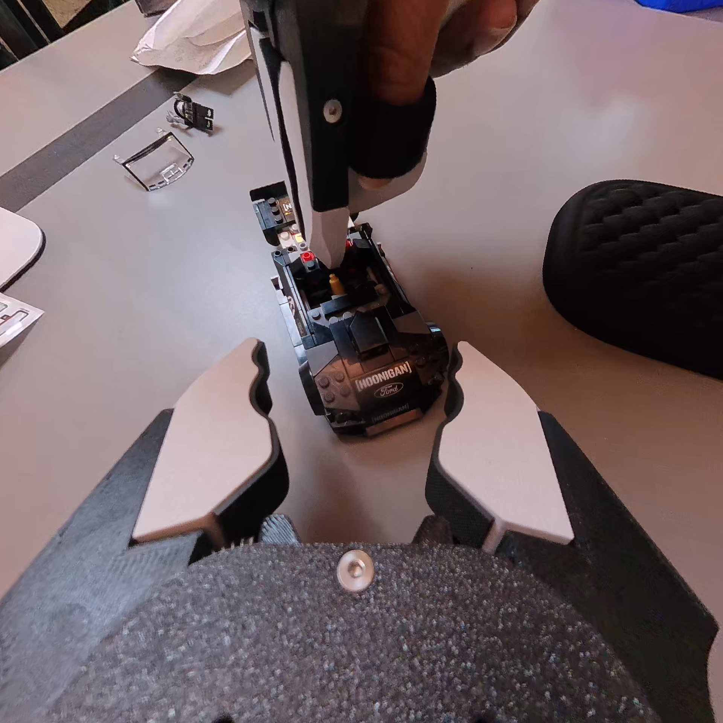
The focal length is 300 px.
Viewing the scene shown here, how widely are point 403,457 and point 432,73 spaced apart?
17.1 cm

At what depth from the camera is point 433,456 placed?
74mm

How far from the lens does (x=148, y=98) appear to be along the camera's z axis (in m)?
0.291

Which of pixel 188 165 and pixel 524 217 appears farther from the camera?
pixel 188 165

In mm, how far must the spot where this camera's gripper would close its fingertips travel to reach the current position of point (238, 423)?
75

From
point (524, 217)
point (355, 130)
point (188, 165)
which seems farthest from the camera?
point (188, 165)

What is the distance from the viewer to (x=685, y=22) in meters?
0.319

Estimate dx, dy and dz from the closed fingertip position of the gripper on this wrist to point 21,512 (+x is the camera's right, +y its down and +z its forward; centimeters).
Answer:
(-17.2, 8.7, 1.1)

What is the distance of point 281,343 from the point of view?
0.189 metres

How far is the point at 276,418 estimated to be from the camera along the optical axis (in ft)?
0.561

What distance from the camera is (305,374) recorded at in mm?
152

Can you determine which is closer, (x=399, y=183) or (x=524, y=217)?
(x=399, y=183)

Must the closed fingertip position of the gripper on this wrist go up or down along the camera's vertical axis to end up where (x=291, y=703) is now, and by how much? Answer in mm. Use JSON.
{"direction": "down", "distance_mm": 51}

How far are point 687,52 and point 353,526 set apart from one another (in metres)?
0.523

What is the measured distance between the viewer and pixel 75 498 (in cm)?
15.7

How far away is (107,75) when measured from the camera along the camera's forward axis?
30.9 cm

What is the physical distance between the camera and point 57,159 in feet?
0.855

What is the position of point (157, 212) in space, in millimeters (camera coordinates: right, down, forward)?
(-157, -115, 234)

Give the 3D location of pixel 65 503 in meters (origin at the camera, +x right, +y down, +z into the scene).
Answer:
(-0.152, 0.073, 0.156)

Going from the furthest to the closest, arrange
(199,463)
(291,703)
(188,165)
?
(188,165) > (199,463) > (291,703)

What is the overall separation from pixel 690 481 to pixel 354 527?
170 mm

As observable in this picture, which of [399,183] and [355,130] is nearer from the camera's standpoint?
[355,130]

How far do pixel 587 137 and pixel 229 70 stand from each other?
34.4 cm

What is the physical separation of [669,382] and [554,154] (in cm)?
19.6

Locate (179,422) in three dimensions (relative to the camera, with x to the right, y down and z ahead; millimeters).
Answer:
(-49, 16, 81)

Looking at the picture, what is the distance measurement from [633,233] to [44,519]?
0.368 meters

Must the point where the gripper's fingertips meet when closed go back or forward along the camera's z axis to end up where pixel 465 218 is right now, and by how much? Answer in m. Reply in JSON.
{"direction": "forward", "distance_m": 0.080}
